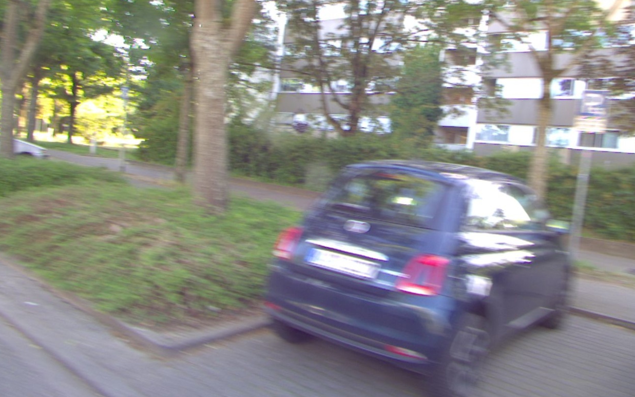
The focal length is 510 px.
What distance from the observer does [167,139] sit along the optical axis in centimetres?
2296

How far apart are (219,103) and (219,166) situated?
30.9 inches

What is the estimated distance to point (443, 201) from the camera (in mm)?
3325

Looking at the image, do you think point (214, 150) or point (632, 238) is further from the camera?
point (632, 238)

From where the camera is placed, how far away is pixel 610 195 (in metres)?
10.7

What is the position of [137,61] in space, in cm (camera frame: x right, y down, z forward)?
(-1204, -896, 3574)

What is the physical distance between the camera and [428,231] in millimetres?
3175

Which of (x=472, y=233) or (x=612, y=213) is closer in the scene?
(x=472, y=233)

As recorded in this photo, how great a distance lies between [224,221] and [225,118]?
1.35 metres

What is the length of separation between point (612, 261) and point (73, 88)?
32.5 meters

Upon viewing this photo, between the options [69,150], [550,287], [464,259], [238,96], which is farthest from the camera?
[69,150]

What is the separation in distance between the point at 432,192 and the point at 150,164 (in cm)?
2151

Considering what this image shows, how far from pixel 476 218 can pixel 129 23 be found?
1379 cm

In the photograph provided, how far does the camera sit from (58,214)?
6.13 m

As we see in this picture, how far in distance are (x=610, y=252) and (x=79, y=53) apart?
21.3 m

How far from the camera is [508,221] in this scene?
3.74m

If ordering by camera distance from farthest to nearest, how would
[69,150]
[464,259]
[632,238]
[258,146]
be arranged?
[69,150]
[258,146]
[632,238]
[464,259]

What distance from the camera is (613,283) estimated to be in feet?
23.1

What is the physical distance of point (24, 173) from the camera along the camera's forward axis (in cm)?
1049

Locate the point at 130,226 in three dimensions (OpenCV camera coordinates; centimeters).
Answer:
(-195, 28, 564)

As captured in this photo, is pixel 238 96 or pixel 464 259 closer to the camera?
pixel 464 259

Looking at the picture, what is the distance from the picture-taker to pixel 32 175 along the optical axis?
34.5 feet

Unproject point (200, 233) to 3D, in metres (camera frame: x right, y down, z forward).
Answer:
(-1.25, 0.37, 5.75)
